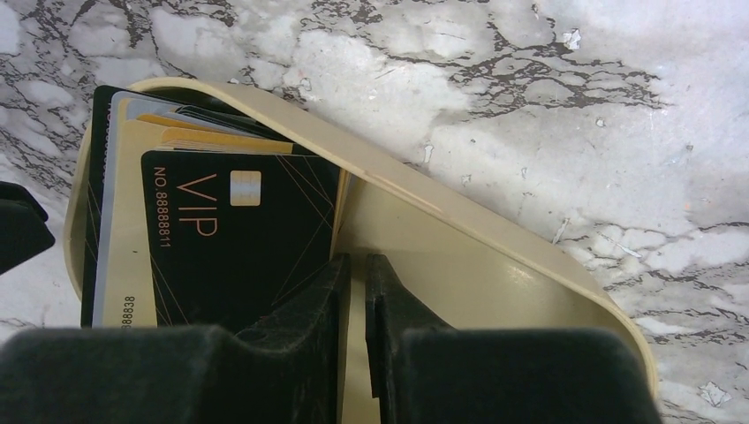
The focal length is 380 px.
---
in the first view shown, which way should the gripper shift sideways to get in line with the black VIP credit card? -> left
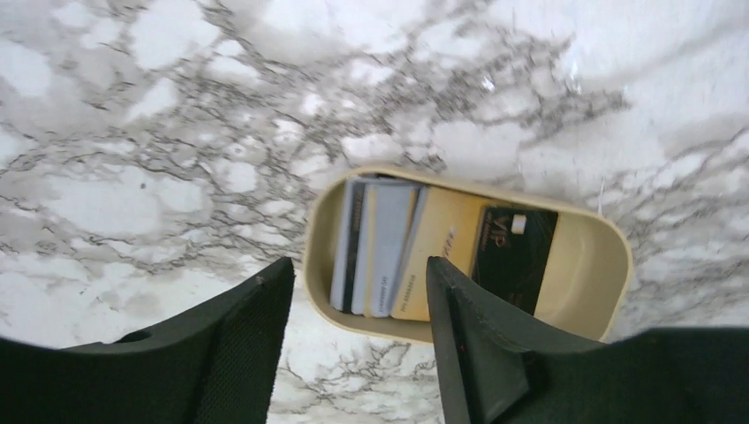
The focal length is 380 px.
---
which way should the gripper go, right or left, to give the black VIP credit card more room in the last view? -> left
